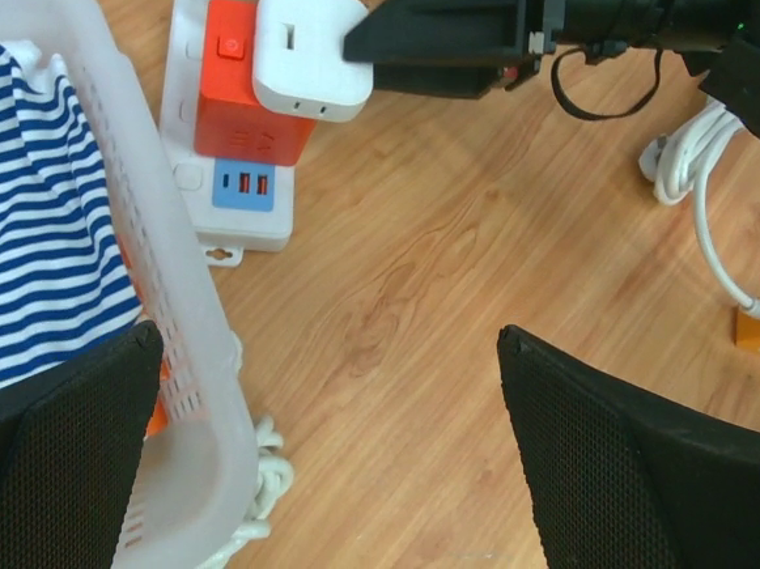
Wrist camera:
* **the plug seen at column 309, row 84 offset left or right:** left: 0.01m
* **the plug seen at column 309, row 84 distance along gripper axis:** 0.15m
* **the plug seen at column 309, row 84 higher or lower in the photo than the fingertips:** higher
